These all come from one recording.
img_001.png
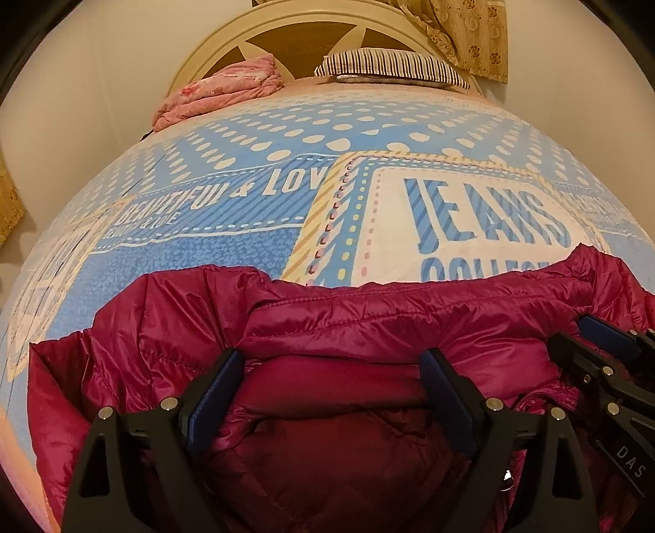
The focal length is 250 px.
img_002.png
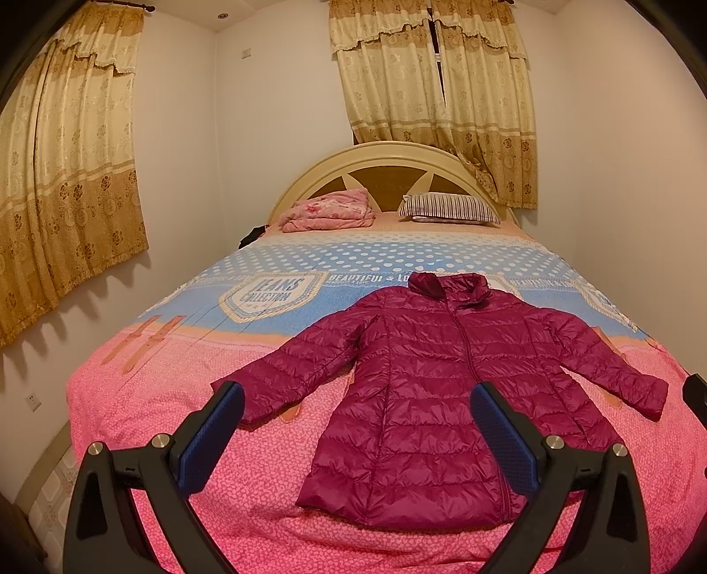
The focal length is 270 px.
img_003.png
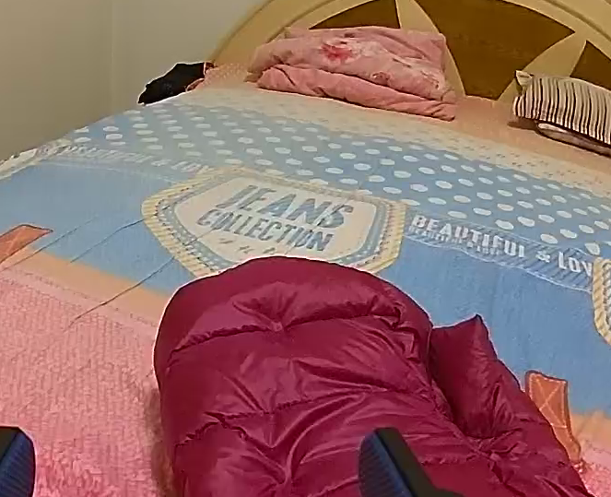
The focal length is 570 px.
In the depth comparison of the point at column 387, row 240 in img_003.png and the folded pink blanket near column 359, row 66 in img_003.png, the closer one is the point at column 387, row 240 in img_003.png.
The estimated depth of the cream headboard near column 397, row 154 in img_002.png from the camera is one hundred sixty-five centimetres.
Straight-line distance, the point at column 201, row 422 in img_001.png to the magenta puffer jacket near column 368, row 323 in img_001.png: seven centimetres.
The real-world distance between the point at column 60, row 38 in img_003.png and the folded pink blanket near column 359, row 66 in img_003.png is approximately one hundred eleven centimetres.
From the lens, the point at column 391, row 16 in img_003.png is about one hundred seventy-six centimetres away.
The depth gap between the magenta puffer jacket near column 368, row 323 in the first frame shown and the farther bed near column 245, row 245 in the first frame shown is seven centimetres.
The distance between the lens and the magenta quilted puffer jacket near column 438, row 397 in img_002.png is thirty-seven centimetres.
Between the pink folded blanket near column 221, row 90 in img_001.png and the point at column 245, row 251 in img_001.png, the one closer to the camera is the point at column 245, row 251 in img_001.png.
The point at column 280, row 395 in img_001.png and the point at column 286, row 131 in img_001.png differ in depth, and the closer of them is the point at column 280, row 395 in img_001.png.
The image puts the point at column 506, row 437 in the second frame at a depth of seven centimetres.
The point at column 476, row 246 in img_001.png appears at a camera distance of fifteen centimetres.
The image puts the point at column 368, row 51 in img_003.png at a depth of one hundred forty-six centimetres.
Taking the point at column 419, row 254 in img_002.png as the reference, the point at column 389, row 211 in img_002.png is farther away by eighty-five centimetres.
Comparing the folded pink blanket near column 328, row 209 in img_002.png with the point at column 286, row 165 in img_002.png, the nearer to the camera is the folded pink blanket near column 328, row 209 in img_002.png.
